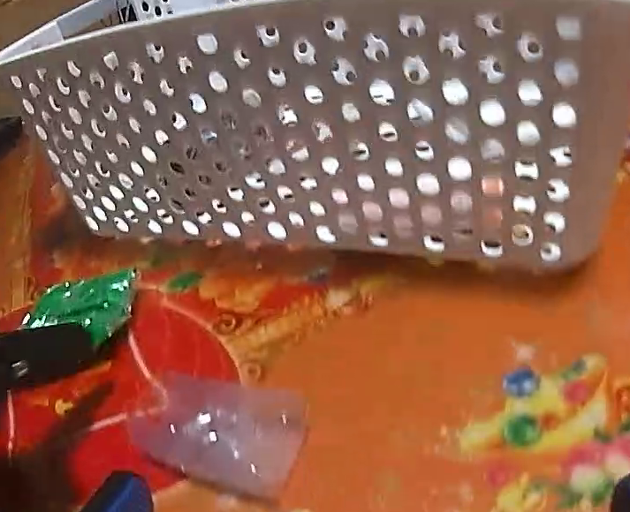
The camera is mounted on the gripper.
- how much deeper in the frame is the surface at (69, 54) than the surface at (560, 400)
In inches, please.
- about 1.0 in
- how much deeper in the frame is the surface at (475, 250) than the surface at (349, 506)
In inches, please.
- about 2.0 in
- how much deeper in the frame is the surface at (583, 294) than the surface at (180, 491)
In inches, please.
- about 1.2 in
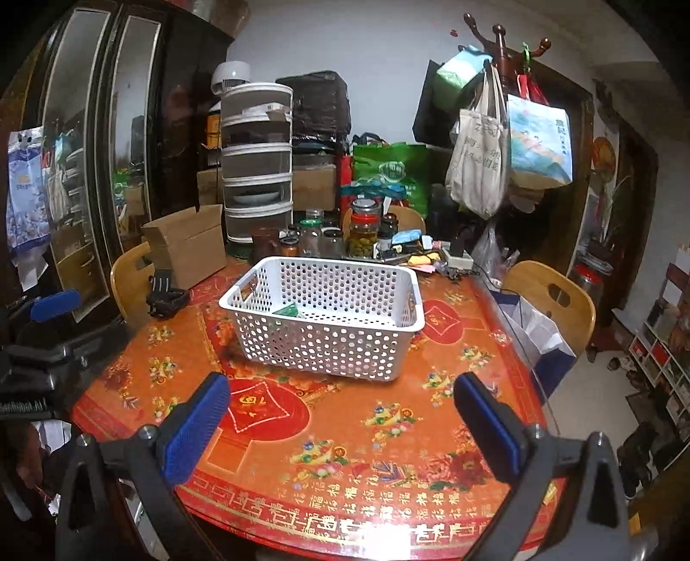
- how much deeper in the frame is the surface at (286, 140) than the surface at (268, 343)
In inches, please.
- about 13.5 in
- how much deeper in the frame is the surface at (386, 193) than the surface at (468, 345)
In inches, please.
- about 27.3 in
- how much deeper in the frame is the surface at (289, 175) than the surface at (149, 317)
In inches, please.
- about 10.5 in
